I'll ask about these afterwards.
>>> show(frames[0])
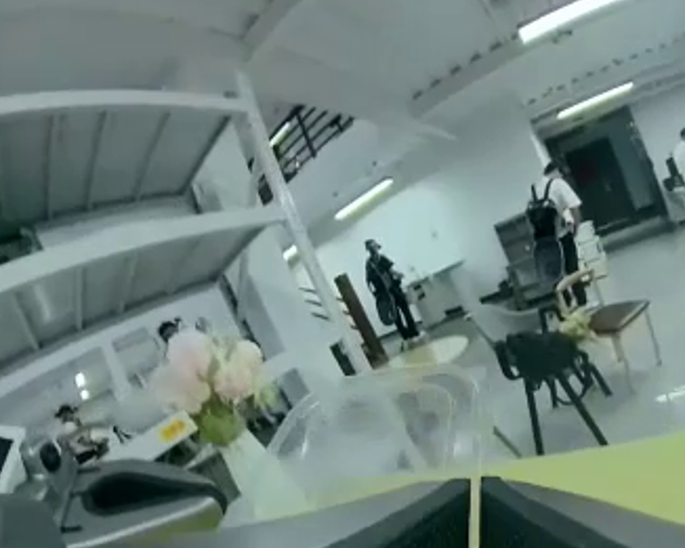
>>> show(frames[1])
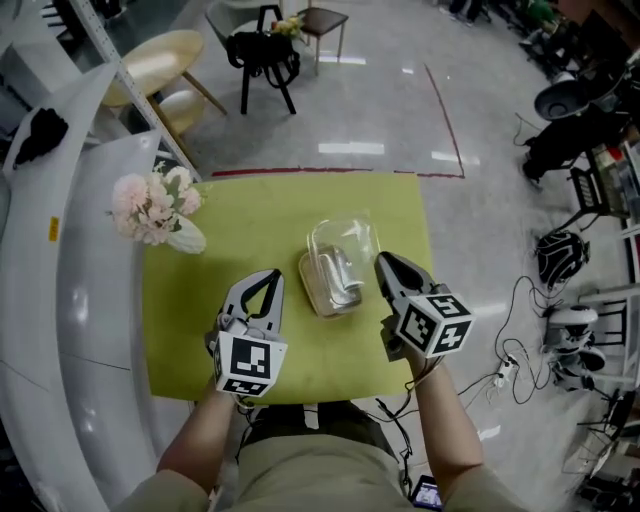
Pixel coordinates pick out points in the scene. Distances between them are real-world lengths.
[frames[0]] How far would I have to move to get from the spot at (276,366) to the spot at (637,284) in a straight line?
3.60 m
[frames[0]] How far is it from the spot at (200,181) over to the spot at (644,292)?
3.59 m
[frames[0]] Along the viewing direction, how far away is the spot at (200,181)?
1.54 m
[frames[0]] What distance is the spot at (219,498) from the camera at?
0.18 m
